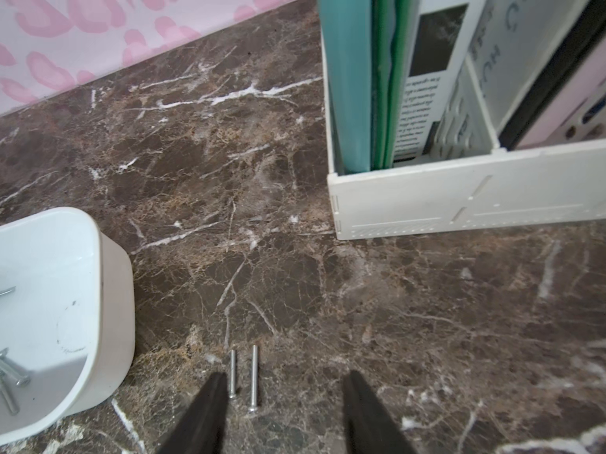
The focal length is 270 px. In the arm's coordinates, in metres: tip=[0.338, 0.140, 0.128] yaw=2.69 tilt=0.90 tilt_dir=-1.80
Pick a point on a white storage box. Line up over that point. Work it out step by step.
White storage box: pixel (63, 323)
Going straight down, the gripper lands at: (324, 374)
Gap right in the picture ≈ -0.256 m
Gap up in the picture ≈ 0.039 m
Picture right, in the arm's axes = (cos(yaw), sin(yaw)) = (cos(2.69), sin(2.69)) = (-0.900, 0.436)
Picture up, in the arm's axes = (-sin(yaw), cos(yaw)) = (-0.436, -0.900)
Move = gap right * picture right + gap up * picture up = -0.256 * (-0.900, 0.436) + 0.039 * (-0.436, -0.900) = (0.213, -0.147) m
Goal = tip + move = (0.338, 0.140) + (0.213, -0.147) = (0.551, -0.007) m
Distance to move = sqrt(0.213^2 + (-0.147)^2) = 0.259 m
Lined up before the move (within 0.02 m)? 0.259 >= 0.02, so no
